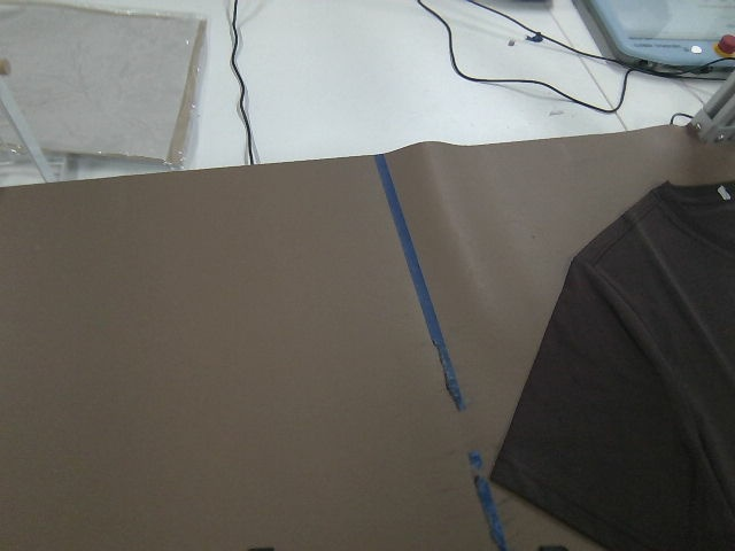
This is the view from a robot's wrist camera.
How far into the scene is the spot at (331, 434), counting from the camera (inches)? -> 13.5
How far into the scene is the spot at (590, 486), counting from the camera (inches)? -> 14.0
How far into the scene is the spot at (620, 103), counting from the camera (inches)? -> 28.2
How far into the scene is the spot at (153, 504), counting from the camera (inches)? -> 12.2
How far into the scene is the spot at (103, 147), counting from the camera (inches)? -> 20.6
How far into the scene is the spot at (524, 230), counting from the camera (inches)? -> 17.7
